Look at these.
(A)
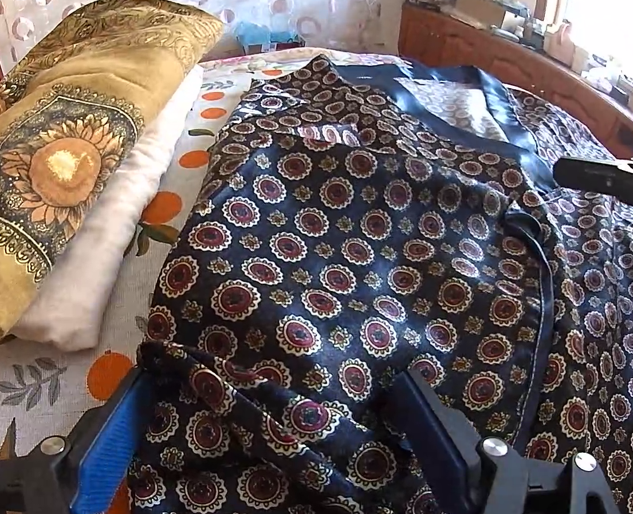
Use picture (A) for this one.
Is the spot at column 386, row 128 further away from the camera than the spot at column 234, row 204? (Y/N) Y
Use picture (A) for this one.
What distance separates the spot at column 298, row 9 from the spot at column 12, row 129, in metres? 2.014 meters
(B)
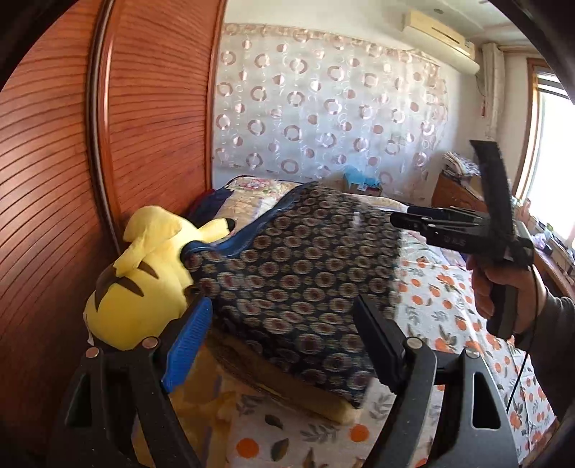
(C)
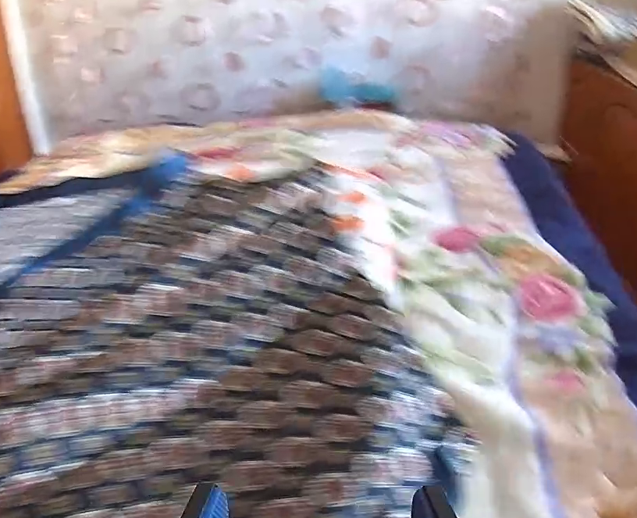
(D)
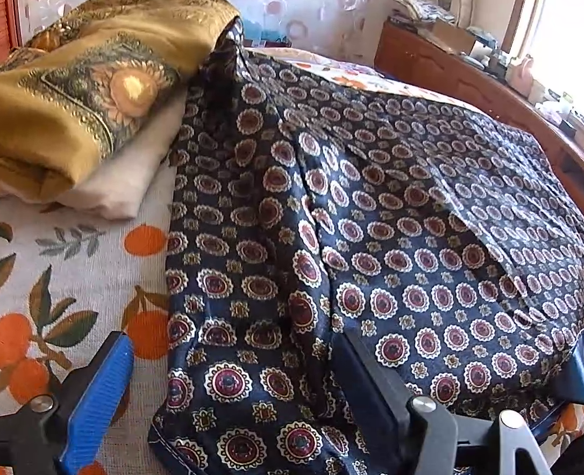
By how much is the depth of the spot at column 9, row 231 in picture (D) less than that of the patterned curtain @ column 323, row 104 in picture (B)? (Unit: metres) 1.464 meters
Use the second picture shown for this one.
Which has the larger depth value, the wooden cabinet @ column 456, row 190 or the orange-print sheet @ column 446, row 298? the wooden cabinet
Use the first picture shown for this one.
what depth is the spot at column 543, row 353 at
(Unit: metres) 0.115 meters
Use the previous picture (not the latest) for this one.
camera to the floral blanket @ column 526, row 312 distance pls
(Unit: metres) 0.554 meters
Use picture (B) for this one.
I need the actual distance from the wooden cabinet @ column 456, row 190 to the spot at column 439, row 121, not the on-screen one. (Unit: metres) 0.682 meters
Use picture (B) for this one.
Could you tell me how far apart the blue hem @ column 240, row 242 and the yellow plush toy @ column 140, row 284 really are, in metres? 0.264 meters
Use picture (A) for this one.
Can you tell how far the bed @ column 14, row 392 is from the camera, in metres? 0.093 meters
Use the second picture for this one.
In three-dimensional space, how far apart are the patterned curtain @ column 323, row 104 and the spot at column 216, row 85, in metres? 0.944 meters
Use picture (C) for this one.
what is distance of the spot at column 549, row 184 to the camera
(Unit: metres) 0.938 meters
